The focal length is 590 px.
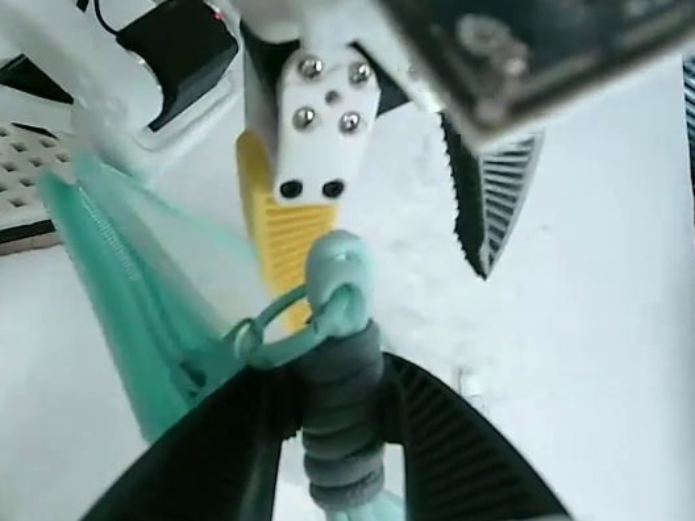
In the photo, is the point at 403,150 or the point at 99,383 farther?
the point at 403,150

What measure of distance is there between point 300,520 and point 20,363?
155 mm

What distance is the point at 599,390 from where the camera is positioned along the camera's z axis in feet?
1.48

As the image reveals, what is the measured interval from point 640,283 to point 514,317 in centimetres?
15.8

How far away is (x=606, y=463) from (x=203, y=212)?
34.5 centimetres

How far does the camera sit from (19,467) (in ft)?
0.81

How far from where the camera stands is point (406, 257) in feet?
1.24

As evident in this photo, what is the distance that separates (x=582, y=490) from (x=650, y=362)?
0.14 m

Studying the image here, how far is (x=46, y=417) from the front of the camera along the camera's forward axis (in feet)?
0.84

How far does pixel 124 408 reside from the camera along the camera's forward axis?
275 millimetres

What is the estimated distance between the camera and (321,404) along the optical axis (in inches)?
4.54

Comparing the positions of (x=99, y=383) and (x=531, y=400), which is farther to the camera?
(x=531, y=400)

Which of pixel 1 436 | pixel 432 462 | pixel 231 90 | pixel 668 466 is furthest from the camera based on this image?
pixel 668 466

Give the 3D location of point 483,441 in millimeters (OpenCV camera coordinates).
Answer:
(24, 31, 102)

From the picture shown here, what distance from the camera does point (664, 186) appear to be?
1.807 feet

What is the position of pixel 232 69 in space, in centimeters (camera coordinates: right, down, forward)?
(-6.3, -10.4, 33.0)

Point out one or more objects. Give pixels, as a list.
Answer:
- pull cord (342, 282)

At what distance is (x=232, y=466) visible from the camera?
0.10 metres
